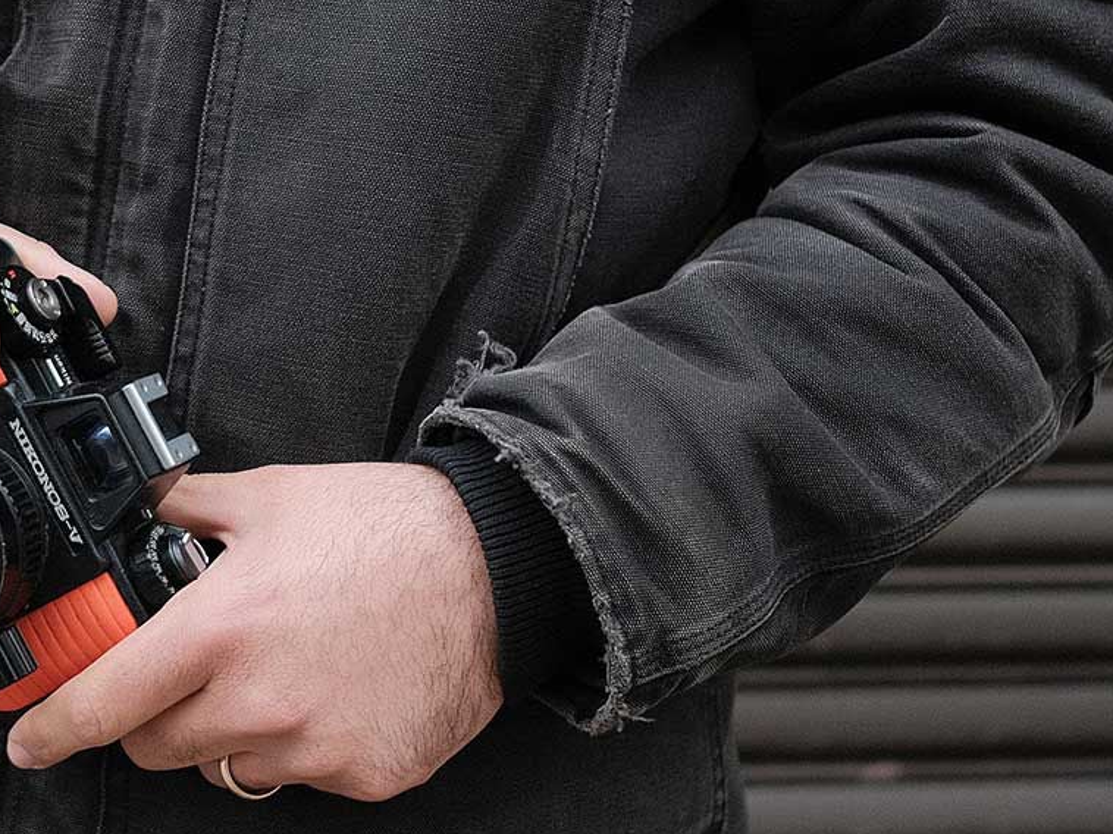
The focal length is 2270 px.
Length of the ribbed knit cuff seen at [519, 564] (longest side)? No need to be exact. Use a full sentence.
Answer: The longest measurement of the ribbed knit cuff seen at [519, 564] is around 7 cm.
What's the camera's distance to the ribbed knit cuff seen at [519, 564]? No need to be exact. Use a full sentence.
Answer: The estimated depth of the ribbed knit cuff seen at [519, 564] from the camera is 63 cm.
